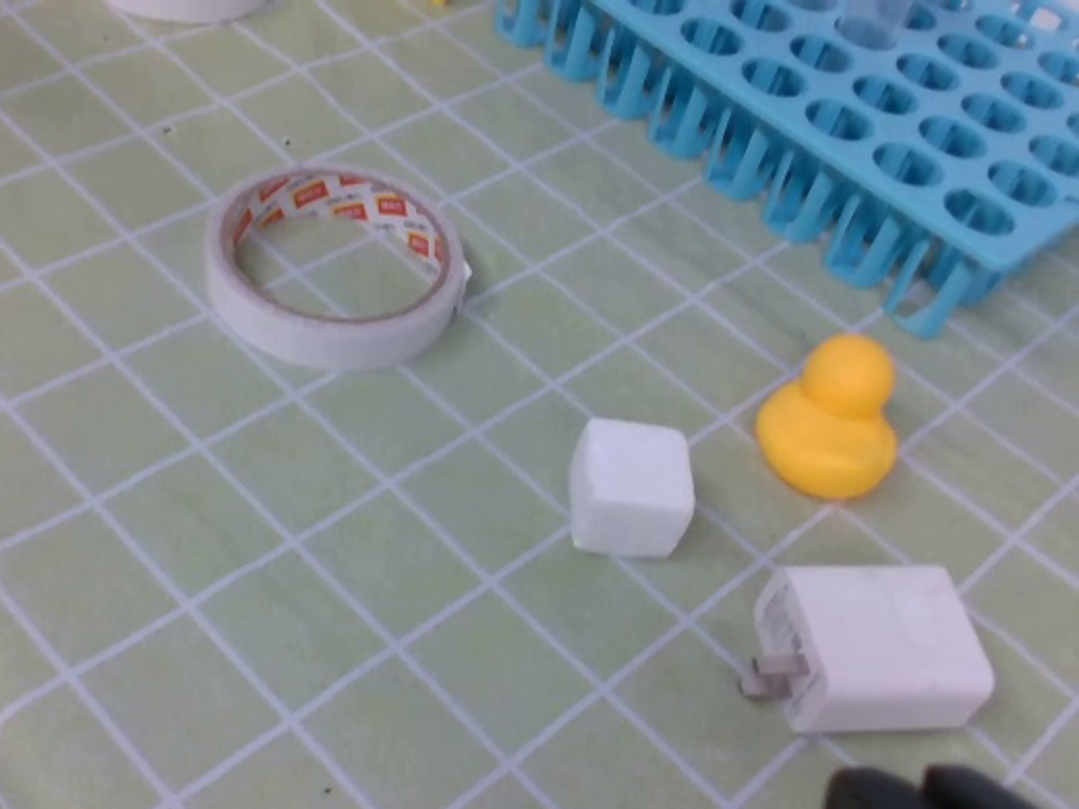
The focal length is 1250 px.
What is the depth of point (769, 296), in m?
0.51
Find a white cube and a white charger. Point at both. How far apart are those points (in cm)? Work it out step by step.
White cube: at (634, 487), depth ≈ 39.8 cm
White charger: at (877, 648), depth ≈ 37.0 cm
Gap across the image ≈ 8.1 cm
Depth gap = 39.8 − 37.0 = 2.8 cm
Distance = √(gap across the image² + depth gap²) = √(8.1² + 2.8²) = 8.6 cm
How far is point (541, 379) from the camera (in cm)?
46.1
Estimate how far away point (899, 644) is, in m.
0.37
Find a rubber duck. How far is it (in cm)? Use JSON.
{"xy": [831, 421], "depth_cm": 43.5}
